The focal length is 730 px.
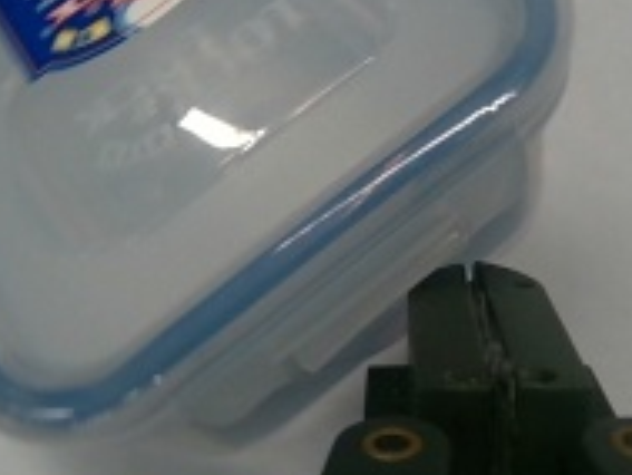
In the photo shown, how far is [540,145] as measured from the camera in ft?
0.45

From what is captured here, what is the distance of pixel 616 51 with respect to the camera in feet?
0.47

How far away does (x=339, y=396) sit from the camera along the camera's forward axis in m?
0.11

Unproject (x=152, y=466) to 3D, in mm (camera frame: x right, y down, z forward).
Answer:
(-28, 40, 129)

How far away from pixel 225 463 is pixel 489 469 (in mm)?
54

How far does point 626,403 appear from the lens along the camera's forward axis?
0.11m

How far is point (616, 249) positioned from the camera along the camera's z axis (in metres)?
0.12

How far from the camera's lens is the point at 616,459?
0.210 feet

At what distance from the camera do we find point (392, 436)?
71 mm

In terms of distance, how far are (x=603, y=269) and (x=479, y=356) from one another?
5.4cm

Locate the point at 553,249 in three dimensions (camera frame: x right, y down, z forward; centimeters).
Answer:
(4.3, 0.2, 12.9)

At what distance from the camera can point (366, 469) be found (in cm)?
6.6

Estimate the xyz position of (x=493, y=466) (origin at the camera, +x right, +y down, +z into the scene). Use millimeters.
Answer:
(19, 25, 76)

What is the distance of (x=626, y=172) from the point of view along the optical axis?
0.428 feet
